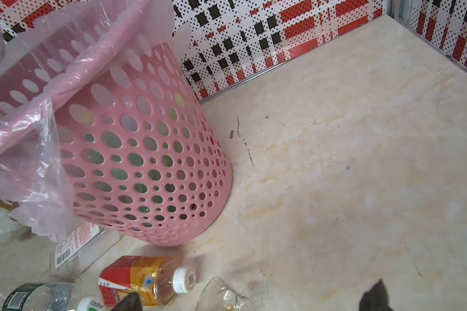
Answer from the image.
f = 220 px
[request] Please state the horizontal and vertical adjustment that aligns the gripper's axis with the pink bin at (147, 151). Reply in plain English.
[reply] Correction is 102 millimeters to the left and 13 millimeters up.
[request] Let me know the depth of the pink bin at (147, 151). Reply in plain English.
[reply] The depth is 226 millimeters.
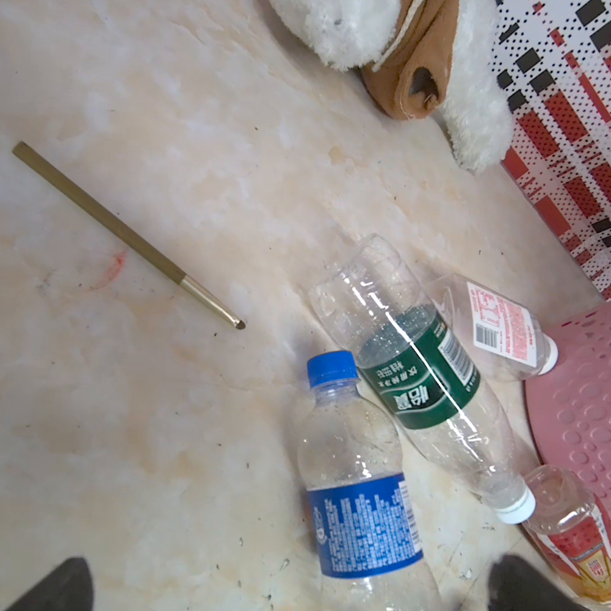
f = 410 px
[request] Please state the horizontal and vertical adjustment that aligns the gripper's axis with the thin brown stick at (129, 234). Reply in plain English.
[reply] Correction is 88 millimeters to the left and 38 millimeters up.
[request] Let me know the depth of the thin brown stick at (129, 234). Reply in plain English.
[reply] The depth is 226 millimeters.
